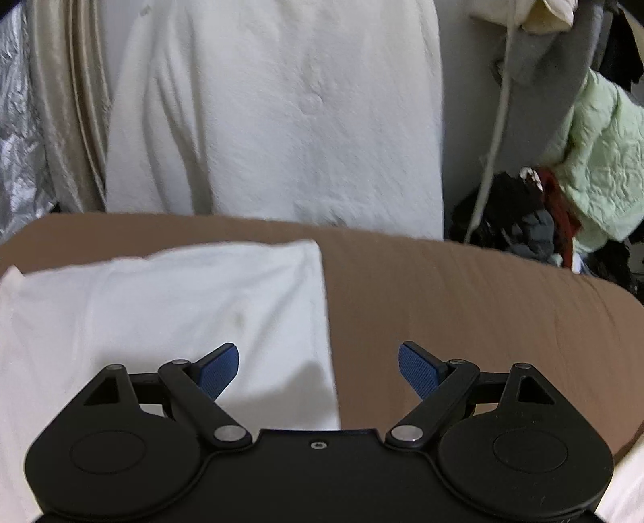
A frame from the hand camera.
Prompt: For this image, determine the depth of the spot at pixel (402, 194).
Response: 52.6 cm

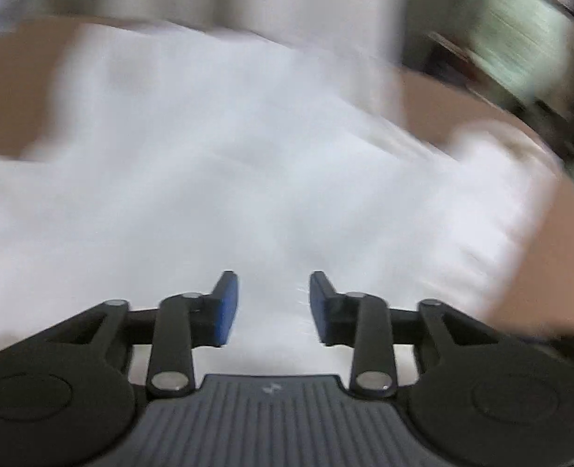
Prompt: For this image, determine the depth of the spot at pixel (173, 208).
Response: 30.3 cm

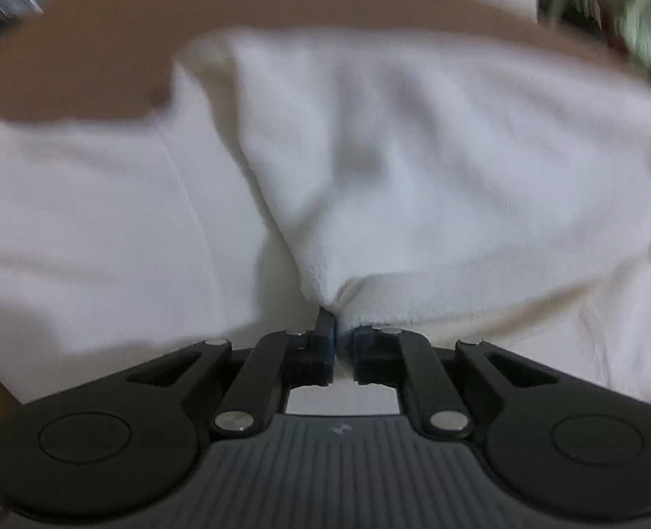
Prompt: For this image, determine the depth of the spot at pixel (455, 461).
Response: 5.4 cm

